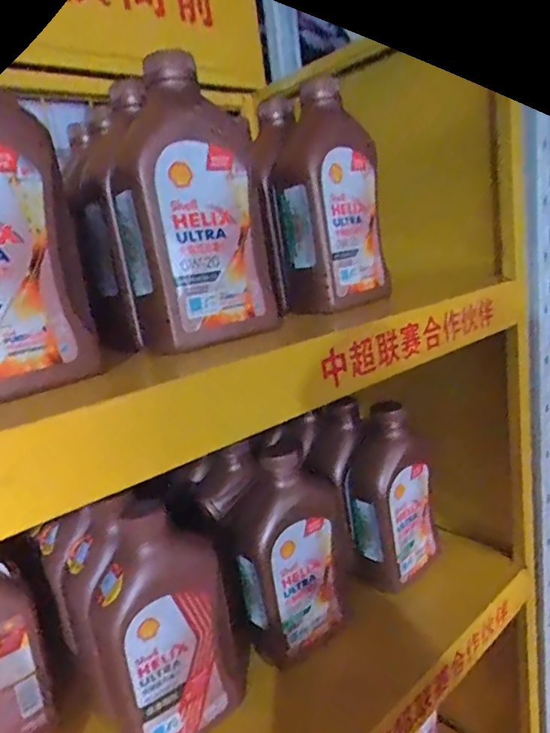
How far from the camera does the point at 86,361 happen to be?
0.346 metres

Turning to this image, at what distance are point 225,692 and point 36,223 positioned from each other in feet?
1.448

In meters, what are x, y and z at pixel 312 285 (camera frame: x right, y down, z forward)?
(0.037, -0.079, 0.519)

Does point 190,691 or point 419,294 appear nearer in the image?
point 190,691

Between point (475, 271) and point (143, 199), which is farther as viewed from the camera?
point (475, 271)

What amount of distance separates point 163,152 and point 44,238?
0.364 feet

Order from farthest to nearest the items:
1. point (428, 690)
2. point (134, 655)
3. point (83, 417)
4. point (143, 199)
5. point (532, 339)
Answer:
point (532, 339), point (428, 690), point (134, 655), point (143, 199), point (83, 417)

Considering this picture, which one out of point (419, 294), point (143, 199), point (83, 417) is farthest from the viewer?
point (419, 294)

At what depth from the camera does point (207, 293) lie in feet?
1.331

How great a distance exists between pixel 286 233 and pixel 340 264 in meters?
0.062

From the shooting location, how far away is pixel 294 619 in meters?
0.540

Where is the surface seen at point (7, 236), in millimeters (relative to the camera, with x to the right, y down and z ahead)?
(-157, -76, 310)

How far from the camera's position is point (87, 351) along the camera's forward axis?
1.142ft

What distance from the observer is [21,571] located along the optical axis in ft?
1.630

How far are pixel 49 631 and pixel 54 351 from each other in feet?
1.060

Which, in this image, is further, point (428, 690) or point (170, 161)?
point (428, 690)

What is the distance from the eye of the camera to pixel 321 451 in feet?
2.155

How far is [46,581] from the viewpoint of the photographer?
521 mm

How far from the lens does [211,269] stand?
405 mm

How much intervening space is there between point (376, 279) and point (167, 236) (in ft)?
0.800

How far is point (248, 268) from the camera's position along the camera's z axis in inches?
16.80

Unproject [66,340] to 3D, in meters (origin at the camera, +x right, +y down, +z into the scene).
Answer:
(-0.133, -0.016, 0.336)

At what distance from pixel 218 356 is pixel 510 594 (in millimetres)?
465
